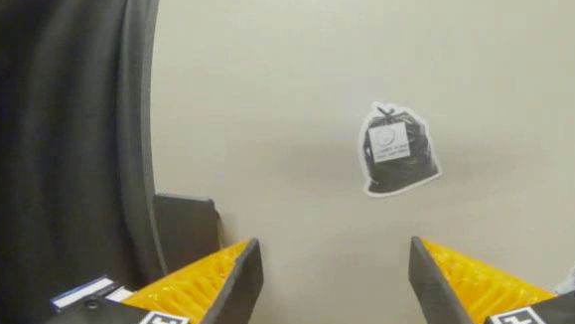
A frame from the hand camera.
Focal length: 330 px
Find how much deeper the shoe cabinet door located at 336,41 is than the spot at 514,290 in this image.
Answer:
Seen from the camera, the shoe cabinet door located at 336,41 lies further off than the spot at 514,290 by about 102 mm.
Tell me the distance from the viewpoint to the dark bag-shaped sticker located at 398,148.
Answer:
Along the camera's viewing axis, the dark bag-shaped sticker located at 398,148 is 190 mm out.
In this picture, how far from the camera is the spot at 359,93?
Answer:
The spot at 359,93 appears at a camera distance of 191 mm.
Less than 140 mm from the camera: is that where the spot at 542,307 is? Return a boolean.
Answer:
True
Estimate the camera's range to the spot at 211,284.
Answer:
The spot at 211,284 has a depth from the camera of 120 mm.
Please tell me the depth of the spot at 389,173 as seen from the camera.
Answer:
The spot at 389,173 has a depth from the camera of 193 mm.
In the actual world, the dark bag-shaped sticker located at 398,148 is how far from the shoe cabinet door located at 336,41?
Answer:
The shoe cabinet door located at 336,41 lies at a distance from the dark bag-shaped sticker located at 398,148 of about 87 mm.
